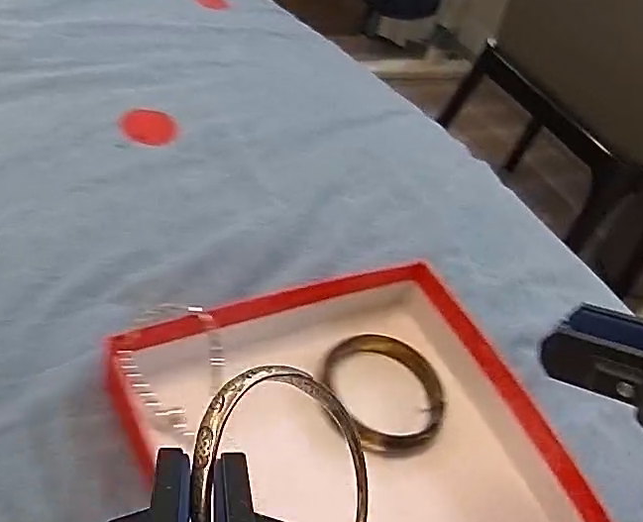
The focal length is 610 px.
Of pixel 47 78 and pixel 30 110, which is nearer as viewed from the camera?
pixel 30 110

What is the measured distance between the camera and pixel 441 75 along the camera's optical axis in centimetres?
194.7

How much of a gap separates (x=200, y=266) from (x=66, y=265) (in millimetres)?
81

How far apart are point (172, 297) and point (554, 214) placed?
145.6 cm

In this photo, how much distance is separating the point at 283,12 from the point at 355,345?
0.547 m

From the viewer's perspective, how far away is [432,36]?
1.914 meters

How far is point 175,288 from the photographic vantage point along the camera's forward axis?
1.138 feet

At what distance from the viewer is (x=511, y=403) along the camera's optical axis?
0.337 m

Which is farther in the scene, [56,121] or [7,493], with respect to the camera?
[56,121]

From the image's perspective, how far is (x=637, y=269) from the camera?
1392 mm

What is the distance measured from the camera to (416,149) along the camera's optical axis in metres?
0.560

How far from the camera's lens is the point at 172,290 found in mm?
346

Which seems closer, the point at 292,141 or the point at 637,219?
the point at 292,141

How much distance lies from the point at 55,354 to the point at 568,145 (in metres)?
0.988

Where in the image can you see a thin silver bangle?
(351, 439)

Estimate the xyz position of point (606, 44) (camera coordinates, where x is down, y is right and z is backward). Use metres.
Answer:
(-0.379, 0.513, -0.942)

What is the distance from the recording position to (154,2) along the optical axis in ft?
2.095

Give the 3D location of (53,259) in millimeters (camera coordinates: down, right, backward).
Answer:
(-3, -156, -332)
